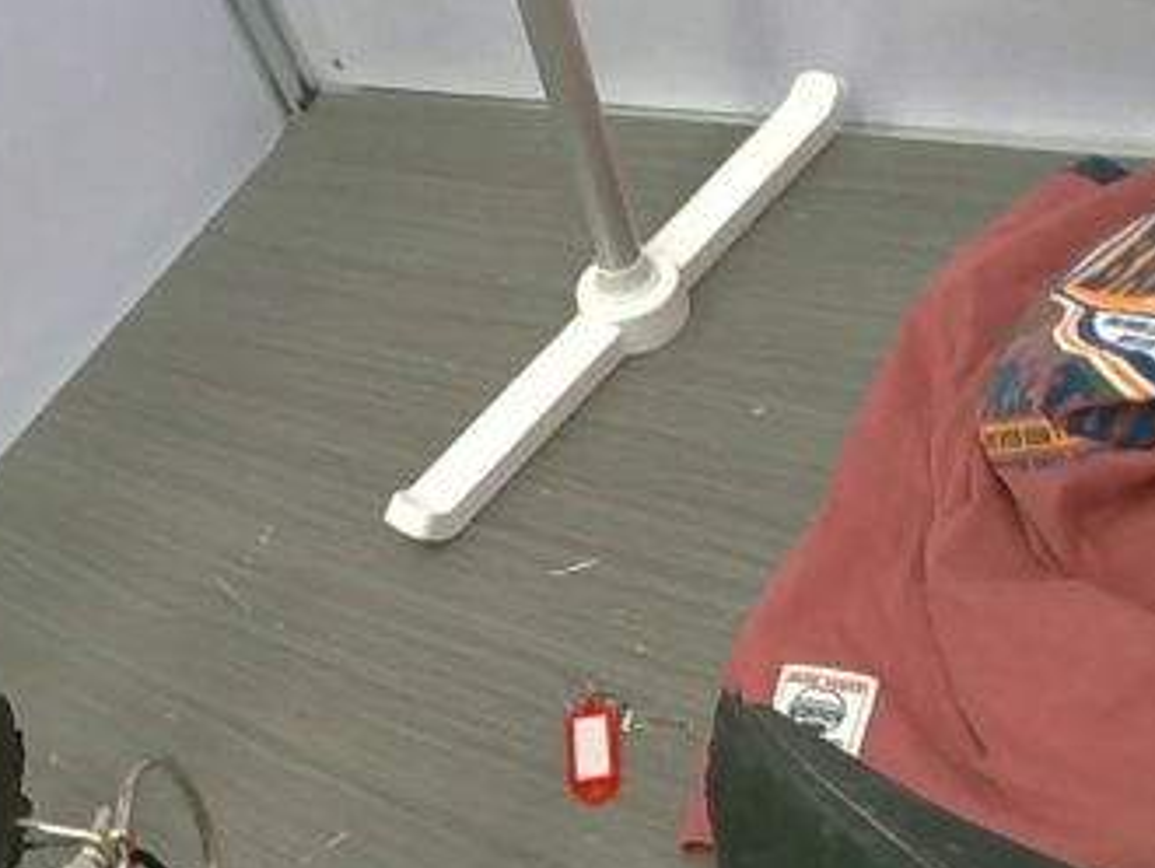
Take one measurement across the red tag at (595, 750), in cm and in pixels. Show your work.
Real span: about 4.6 cm
Edge pixels: (595, 701), (595, 803)
Span in pixels = 803 - 701 = 102 px
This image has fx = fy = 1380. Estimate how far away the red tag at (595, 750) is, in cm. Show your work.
Distance = focal length * real span / span in pixels = 1380 * 4.6 / 102 = 62.2 cm
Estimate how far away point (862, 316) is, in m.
0.694
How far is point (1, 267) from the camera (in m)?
0.939
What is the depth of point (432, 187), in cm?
90.9
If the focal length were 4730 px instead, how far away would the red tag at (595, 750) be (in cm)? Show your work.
Distance = focal length * real span / span in pixels = 4730 * 4.6 / 102 = 213.3 cm
